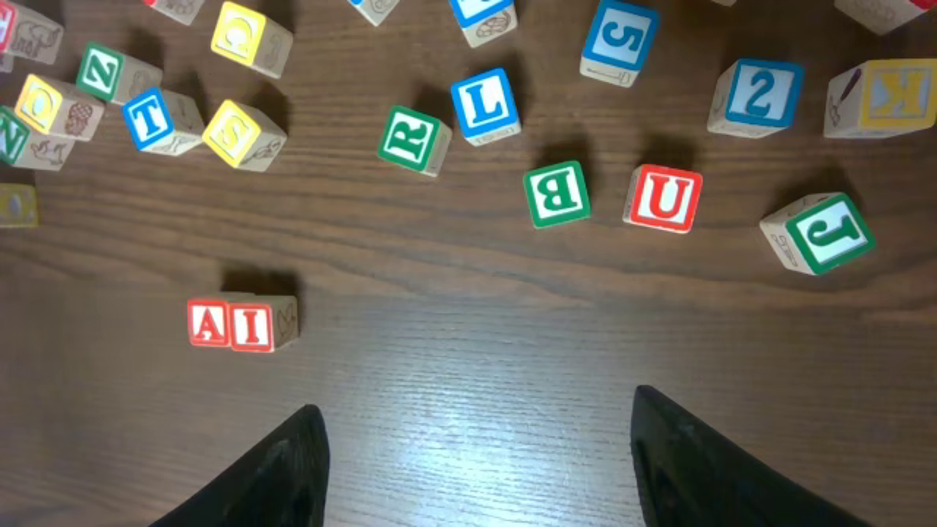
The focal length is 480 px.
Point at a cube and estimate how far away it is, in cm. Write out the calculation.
Position in the image: (817, 233)
Edges: (801, 200), (834, 267)
Apparent size = √((834 - 801)² + (267 - 200)²) = 75 px
Actual size ≈ 3.5 cm
Distance = focal length · actual size / apparent size = 480 · 3.5 / 75 = 22.4 cm
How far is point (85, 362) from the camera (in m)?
0.35
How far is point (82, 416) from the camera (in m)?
0.36
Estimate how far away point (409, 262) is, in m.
0.30
